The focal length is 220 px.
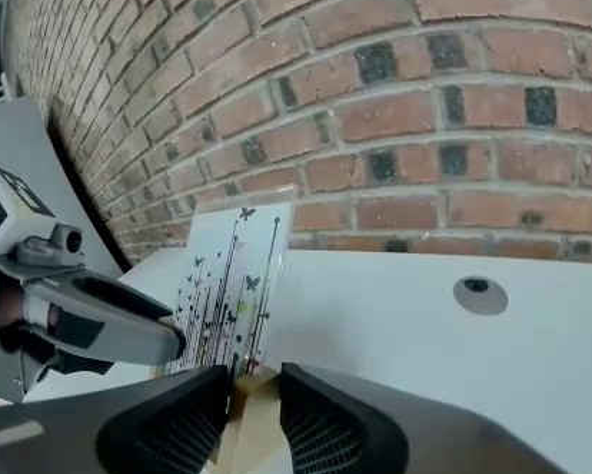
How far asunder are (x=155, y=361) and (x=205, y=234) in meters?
0.09

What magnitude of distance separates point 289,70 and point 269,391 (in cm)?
32.3

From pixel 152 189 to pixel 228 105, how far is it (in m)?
0.32

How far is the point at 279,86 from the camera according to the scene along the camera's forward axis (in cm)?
25.7

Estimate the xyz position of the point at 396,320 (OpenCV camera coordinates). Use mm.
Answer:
(101, 79, 198)

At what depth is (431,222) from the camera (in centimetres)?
27.0

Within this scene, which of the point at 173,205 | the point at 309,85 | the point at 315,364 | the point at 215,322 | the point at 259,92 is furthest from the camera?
the point at 173,205

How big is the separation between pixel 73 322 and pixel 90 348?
18 millimetres

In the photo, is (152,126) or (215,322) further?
(152,126)

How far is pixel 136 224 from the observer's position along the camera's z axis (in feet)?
1.96

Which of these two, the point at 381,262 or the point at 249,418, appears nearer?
the point at 249,418

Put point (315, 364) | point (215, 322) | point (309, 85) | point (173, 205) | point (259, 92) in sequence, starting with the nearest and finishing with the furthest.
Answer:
point (215, 322)
point (315, 364)
point (309, 85)
point (259, 92)
point (173, 205)

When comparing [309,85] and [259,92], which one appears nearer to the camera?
[309,85]

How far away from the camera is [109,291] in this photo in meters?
0.14

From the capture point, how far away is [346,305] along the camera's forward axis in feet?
0.76

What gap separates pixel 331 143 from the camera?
0.898 ft

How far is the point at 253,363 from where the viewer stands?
95mm

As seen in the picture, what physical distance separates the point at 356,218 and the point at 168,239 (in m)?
0.52

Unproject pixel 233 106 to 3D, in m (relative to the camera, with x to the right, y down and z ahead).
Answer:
(-0.086, -0.196, 0.291)

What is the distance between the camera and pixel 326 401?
0.206 ft

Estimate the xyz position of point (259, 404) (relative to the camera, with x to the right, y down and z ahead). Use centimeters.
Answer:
(-1.5, 8.2, 8.7)

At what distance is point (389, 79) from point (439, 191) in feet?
0.46

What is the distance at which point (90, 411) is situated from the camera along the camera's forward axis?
3.0 centimetres
